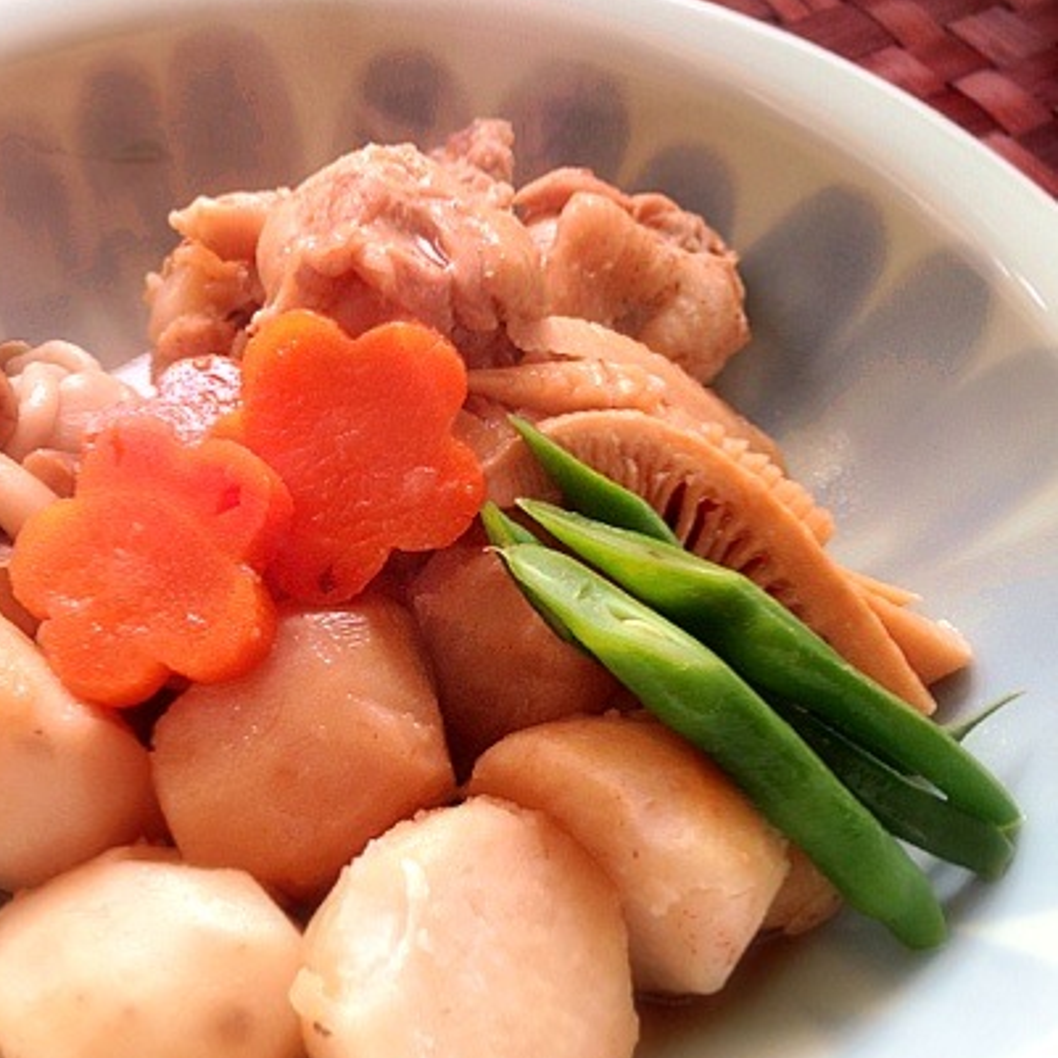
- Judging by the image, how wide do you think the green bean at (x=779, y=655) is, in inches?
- Approx. 0.3 inches.
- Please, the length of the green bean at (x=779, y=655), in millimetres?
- Approx. 67 millimetres.
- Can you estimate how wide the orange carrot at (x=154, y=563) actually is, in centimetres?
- Approx. 3.4 centimetres.
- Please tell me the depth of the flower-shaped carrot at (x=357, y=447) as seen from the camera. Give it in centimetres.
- Approx. 27.0 centimetres.
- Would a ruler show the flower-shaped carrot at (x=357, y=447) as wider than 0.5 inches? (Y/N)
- Y.
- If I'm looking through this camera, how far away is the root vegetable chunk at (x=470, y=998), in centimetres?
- Approx. 23.6 centimetres.
